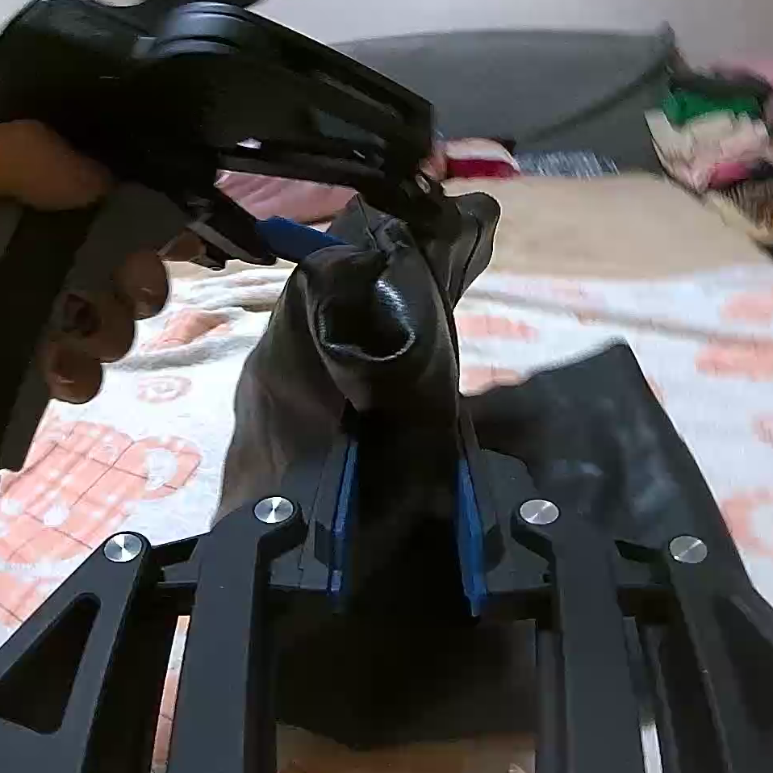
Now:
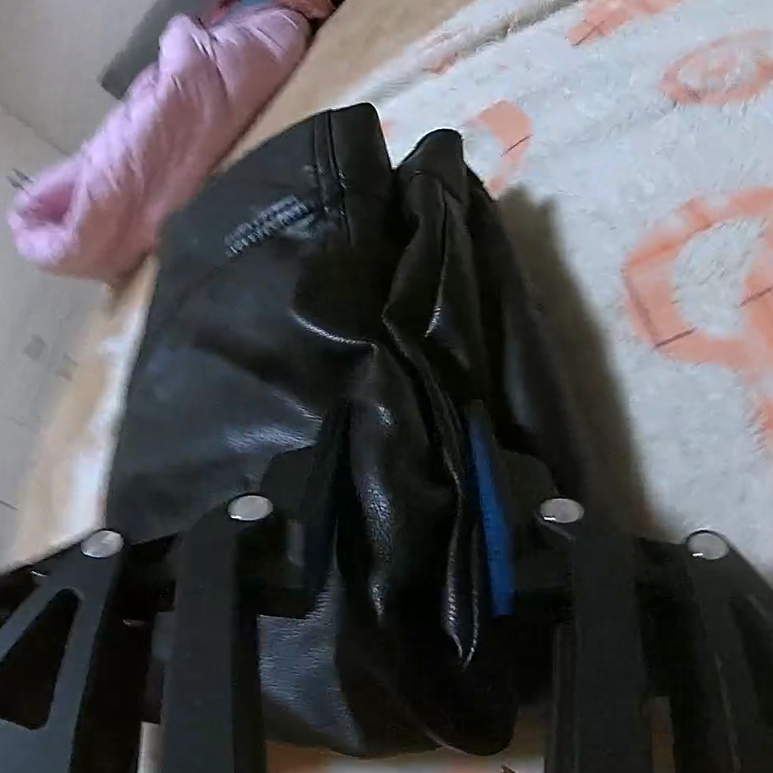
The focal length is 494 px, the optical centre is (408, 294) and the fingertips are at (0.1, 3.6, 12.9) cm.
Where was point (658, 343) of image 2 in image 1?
[740, 542]
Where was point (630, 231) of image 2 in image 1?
[725, 488]
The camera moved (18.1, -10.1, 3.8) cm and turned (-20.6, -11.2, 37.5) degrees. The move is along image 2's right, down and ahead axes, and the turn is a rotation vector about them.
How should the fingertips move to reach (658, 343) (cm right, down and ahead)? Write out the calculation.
Match in image 1: (740, 542)
Lens distortion: large, but it has little effect on this depth
Corrected for the turn = (740, 542) rotated by (20.6, 11.2, -37.5) degrees = (926, 69)
Parallax in y = 69 - 343 = -274 px
Pixels from centre = 69 - 294 = -225 px
Depth = (focal length * move down - pixels from centre * move ahead) / parallax = (494 * (-10.1) - (-225) * 3.8) / (-274) = (-4989.4 - (-855)) / (-274) = -4134.4 / (-274) = 15.1 cm
Right of the camera: about 8.5 cm
Down from the camera: about 1.7 cm
Offset = (right, down, depth) - fingertips = (8.5, 1.7, 15.1) - (0.1, 3.6, 12.9) = (8.4, -1.9, 2.2) cm
Is that point where the fingertips would close? no
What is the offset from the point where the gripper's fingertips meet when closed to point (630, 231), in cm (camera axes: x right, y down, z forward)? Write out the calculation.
Match in image 1: (725, 488)
Lens distortion: too large to triangulate
Estimated depth: about 17.7 cm
Right of the camera: about 8.6 cm
Down from the camera: about -2.4 cm
Offset = (right, down, depth) - fingertips = (8.6, -2.4, 17.7) - (0.1, 3.6, 12.9) = (8.5, -6.0, 4.8) cm
Is that point where the fingertips would close? no
